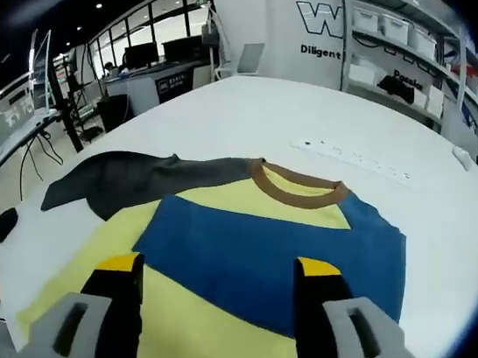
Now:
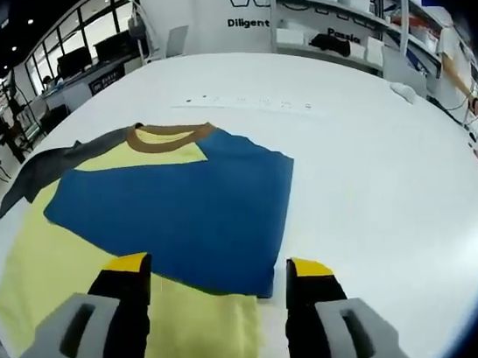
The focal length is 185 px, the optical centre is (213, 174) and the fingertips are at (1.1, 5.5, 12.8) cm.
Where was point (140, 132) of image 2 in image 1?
[268, 171]
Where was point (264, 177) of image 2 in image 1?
[392, 255]
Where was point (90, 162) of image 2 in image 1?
[201, 192]
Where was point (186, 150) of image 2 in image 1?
[328, 212]
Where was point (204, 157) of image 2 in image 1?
[347, 226]
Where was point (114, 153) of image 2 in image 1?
[235, 190]
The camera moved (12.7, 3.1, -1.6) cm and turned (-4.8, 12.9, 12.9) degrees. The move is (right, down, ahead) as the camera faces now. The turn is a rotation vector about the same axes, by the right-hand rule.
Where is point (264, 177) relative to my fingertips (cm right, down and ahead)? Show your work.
Same point in image 1: (392, 255)
Lens distortion: too large to triangulate
Depth by eye ≈ 17.9 cm
Right of the camera ≈ 5.1 cm
Down from the camera ≈ 0.2 cm
Offset = (right, down, depth) − fingertips = (5.1, 0.2, 17.9) − (1.1, 5.5, 12.8) = (4.0, -5.3, 5.1) cm
Would closing now pinch that exact spot? no
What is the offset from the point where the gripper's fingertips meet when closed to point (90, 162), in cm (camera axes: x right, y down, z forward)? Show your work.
Same point in image 1: (201, 192)
Lens distortion: too large to triangulate
Depth by eye ≈ 23.8 cm
Right of the camera ≈ -18.8 cm
Down from the camera ≈ -1.9 cm
Offset = (right, down, depth) − fingertips = (-18.8, -1.9, 23.8) − (1.1, 5.5, 12.8) = (-19.9, -7.4, 11.0) cm
Would closing now pinch that exact spot? no
